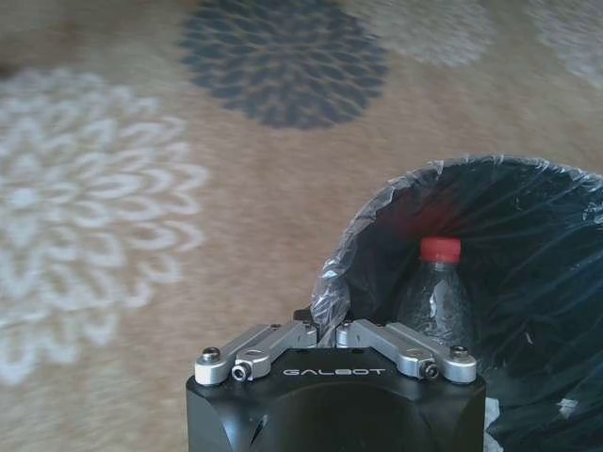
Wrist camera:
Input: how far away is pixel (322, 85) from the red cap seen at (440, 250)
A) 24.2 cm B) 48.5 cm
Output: B) 48.5 cm
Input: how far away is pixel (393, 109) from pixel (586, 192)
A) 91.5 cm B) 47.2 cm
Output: B) 47.2 cm
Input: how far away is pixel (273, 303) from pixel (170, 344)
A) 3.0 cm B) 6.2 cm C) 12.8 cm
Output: C) 12.8 cm
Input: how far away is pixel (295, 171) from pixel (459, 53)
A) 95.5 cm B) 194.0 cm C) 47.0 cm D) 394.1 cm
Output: C) 47.0 cm
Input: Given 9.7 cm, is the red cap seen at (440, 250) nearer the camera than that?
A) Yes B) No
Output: B) No
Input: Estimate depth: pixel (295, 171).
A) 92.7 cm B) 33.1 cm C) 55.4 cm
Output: C) 55.4 cm
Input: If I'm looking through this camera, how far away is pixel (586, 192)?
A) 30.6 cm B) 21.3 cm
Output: B) 21.3 cm
